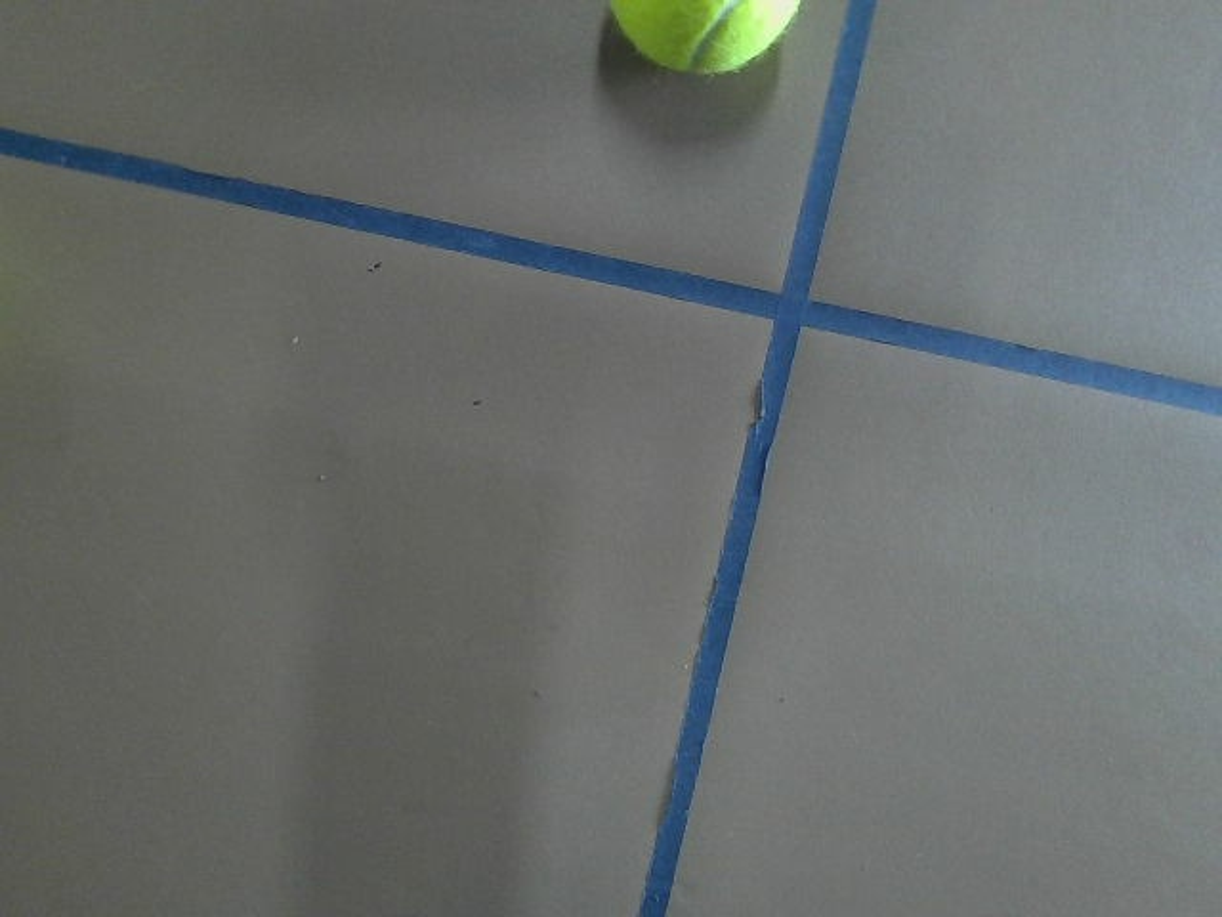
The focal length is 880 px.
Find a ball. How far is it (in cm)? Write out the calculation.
Location: (694, 37)
Edge pixels: (627, 37), (778, 37)
Size in pixels = 778 - 627 = 151 px
Physical size ≈ 5.1 cm
Distance from the camera = focal length * physical size / size in pixels = 880 * 5.1 / 151 = 29.7 cm
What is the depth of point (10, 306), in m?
0.34
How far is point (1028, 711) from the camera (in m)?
0.34
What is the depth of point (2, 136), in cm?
34.3
